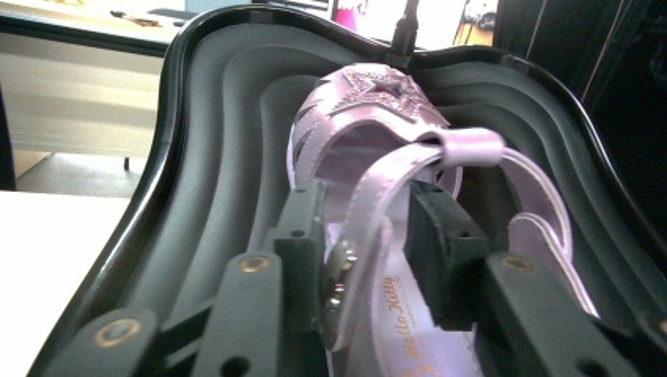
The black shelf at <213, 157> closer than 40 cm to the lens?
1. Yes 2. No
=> 1
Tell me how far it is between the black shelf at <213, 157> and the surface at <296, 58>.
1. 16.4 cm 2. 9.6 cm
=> 2
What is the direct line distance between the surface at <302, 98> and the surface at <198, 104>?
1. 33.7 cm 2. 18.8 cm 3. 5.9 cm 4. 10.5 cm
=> 3
